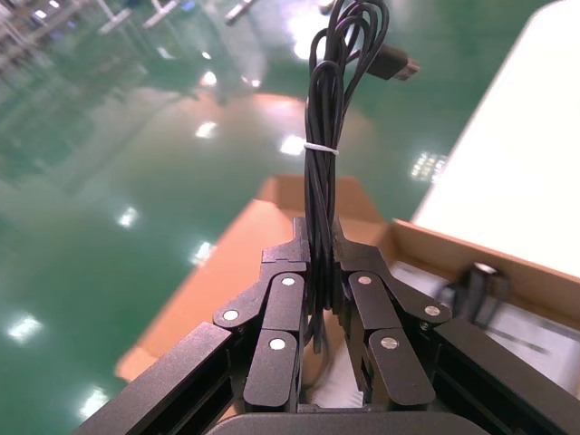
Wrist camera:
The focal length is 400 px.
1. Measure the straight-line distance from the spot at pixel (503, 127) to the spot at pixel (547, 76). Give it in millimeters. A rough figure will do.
99 millimeters
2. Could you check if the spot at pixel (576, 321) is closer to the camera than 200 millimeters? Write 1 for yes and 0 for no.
0
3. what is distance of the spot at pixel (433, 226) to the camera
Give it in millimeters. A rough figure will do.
419 millimeters
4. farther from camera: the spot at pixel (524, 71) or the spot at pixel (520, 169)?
the spot at pixel (524, 71)
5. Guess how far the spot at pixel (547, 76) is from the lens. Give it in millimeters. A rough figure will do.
488 millimeters
